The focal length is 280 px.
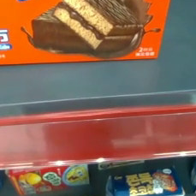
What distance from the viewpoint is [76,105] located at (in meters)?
0.181

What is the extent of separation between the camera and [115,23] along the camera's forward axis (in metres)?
0.189

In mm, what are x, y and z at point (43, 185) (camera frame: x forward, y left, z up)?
(496, 99, -158)

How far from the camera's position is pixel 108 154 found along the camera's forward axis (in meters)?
0.191

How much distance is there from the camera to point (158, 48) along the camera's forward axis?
206 mm

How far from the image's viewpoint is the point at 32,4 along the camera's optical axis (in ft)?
0.577

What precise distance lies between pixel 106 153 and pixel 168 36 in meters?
0.106

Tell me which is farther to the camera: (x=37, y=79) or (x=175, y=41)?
(x=175, y=41)

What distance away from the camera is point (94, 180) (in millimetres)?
530

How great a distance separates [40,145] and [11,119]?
25 millimetres

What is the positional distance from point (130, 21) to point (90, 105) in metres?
0.061

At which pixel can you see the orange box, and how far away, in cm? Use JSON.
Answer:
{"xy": [50, 6], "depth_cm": 17.8}

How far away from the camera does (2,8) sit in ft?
0.577

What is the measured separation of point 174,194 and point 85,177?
0.179 m

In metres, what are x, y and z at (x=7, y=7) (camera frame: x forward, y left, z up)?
(0.175, 0.057, 0.057)

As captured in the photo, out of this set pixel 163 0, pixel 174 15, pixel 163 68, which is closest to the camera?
pixel 163 0

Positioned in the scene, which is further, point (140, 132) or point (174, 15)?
point (174, 15)

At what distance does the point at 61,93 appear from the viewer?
0.618 feet
